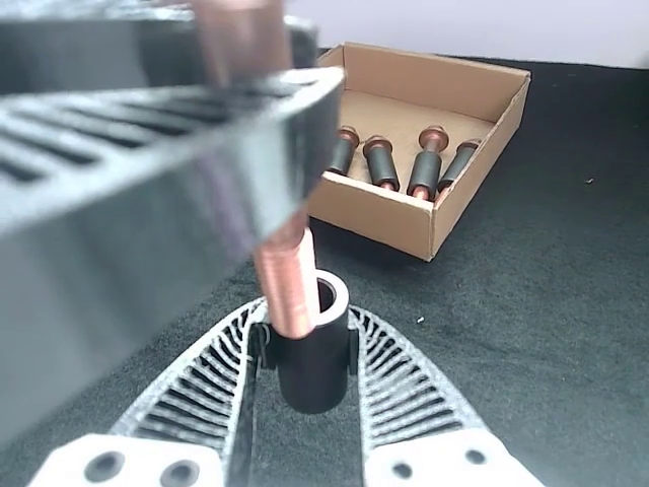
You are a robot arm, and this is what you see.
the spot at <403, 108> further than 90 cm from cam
No
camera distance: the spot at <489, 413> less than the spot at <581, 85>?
Yes
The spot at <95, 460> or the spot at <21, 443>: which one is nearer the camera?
That would be the spot at <95, 460>.
